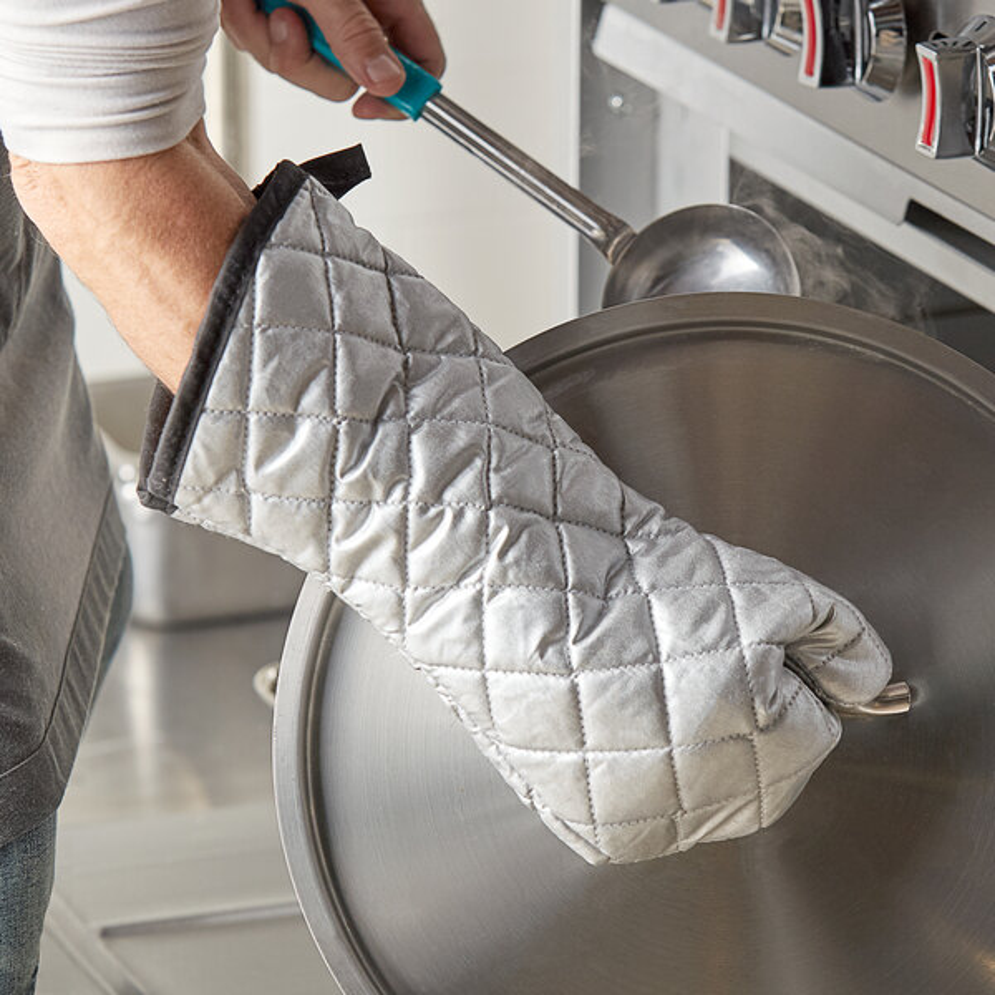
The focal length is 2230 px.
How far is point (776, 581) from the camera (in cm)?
104.0
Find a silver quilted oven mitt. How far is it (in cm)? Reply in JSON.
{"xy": [499, 548], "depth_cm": 99.6}
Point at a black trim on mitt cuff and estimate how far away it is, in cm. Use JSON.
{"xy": [221, 322], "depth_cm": 96.7}
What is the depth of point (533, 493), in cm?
101.6
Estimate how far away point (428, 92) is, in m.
1.399
